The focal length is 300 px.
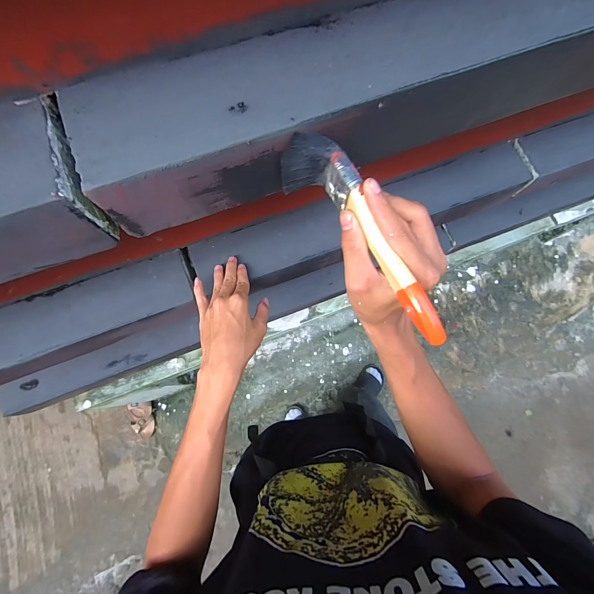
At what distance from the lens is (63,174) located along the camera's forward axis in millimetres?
206

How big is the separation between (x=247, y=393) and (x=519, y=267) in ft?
5.25

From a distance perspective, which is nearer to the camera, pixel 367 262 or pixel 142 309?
pixel 367 262

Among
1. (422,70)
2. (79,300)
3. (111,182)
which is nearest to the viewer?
(111,182)

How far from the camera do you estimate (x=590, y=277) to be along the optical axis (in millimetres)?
1662

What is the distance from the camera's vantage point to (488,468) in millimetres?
338

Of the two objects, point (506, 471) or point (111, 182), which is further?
point (506, 471)

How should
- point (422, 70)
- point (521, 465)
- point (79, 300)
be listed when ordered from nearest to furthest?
point (422, 70)
point (79, 300)
point (521, 465)

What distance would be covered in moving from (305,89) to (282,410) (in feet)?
4.69

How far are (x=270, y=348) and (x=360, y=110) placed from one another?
1347mm

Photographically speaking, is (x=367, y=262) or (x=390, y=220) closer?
(x=390, y=220)

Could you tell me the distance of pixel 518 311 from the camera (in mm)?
1613

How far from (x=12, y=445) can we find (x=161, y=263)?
1.66 meters

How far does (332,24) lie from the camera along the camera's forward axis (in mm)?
237

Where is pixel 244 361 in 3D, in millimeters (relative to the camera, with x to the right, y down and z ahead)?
(-66, 81, 380)

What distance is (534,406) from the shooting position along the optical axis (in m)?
1.54

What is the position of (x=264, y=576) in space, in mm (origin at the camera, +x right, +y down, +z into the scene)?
(-34, 287, 310)

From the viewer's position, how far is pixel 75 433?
4.715ft

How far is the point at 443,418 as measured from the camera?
34.3 cm

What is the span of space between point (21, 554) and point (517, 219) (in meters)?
2.31

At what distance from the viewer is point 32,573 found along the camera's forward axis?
4.253ft

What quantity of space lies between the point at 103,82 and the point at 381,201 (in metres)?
0.22

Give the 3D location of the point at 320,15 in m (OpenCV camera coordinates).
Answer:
(0.018, -0.222, 0.238)
